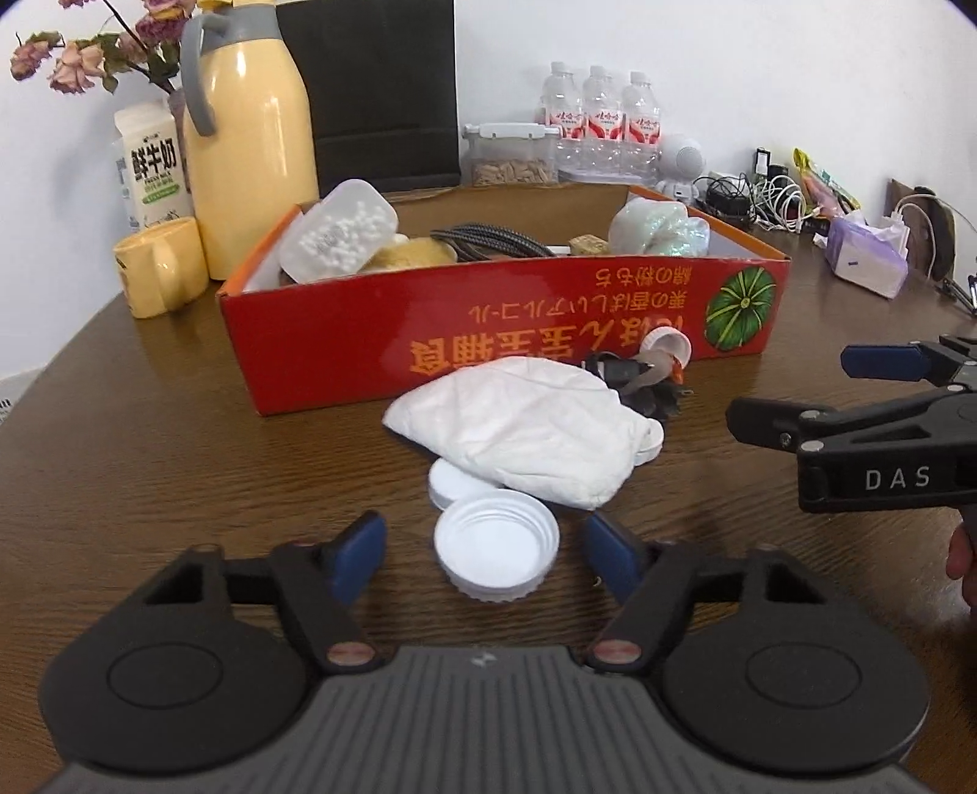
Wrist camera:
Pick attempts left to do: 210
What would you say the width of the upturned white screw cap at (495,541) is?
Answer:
About 0.041 metres
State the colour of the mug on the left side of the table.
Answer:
The mug is yellow.
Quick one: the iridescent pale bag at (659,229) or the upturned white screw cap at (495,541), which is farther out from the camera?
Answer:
The iridescent pale bag
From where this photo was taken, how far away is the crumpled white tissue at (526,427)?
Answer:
About 0.184 metres
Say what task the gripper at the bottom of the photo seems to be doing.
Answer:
Picking up a white bottle cap
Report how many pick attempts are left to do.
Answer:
There are 210 pick attempts left to do.
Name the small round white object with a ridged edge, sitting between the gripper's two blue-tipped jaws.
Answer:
A plastic screw cap
